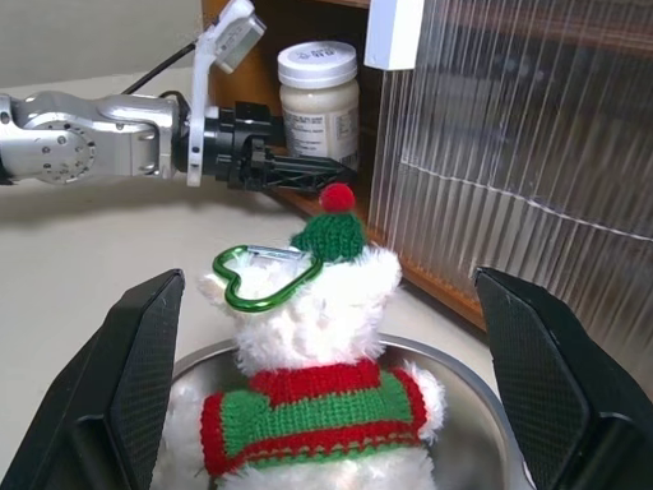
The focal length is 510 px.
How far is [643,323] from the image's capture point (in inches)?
8.83

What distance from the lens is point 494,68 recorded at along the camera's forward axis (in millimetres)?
237

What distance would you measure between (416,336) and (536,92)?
0.458ft

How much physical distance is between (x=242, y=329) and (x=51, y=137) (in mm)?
217

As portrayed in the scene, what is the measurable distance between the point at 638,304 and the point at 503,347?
0.160m

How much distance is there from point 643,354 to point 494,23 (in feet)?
0.520

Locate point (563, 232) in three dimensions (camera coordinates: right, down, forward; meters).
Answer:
(0.107, -0.005, 0.239)

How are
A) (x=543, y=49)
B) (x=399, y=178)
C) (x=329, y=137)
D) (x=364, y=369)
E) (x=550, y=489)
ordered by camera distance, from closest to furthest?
(x=550, y=489) < (x=364, y=369) < (x=543, y=49) < (x=399, y=178) < (x=329, y=137)

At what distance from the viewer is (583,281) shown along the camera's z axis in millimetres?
239

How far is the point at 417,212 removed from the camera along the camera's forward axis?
30.0 centimetres

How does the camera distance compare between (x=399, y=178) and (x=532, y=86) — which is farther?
(x=399, y=178)

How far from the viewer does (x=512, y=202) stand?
253 mm

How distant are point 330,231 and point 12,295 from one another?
221 millimetres

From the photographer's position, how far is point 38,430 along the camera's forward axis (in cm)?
6.2

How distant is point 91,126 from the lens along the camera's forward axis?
0.319 meters

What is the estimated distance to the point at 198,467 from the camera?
0.182 metres

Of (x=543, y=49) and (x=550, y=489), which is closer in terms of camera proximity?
(x=550, y=489)

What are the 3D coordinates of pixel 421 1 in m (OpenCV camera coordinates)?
(0.046, -0.118, 0.253)

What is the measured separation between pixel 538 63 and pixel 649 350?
0.431ft

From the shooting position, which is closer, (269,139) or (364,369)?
(364,369)

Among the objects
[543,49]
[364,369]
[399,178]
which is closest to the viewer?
[364,369]

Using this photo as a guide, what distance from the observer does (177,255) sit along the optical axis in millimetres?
346

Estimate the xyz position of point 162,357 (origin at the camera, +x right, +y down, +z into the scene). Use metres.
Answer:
(-0.030, 0.021, 0.091)
